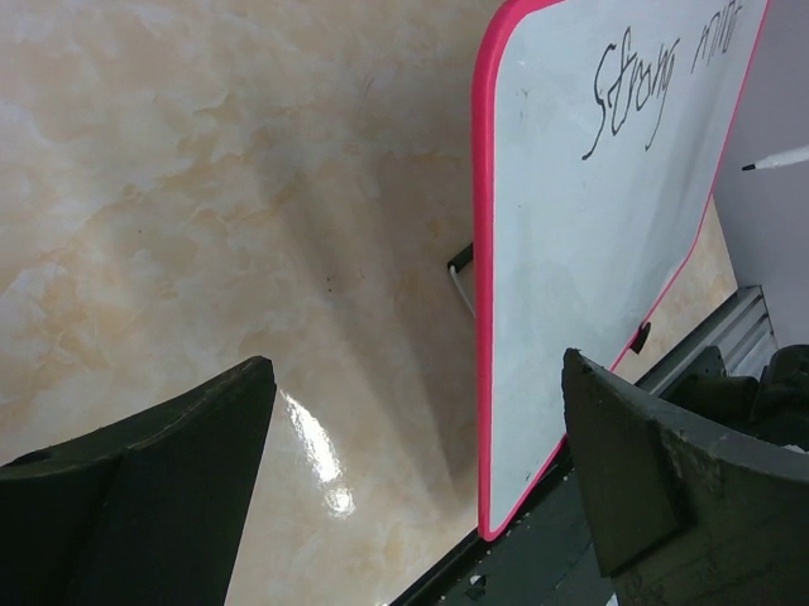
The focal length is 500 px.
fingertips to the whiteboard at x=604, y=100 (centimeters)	14.4
